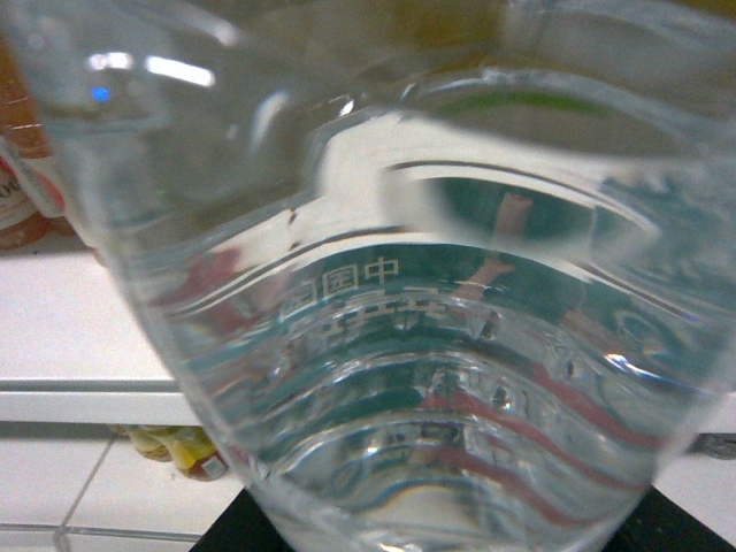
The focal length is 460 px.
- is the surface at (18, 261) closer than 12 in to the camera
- no
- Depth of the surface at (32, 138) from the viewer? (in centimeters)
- about 30.7 cm
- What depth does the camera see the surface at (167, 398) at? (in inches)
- about 11.5 in
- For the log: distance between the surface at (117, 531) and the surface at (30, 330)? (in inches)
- about 11.7 in
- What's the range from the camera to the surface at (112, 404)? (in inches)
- about 12.0 in
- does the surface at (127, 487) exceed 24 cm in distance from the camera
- yes
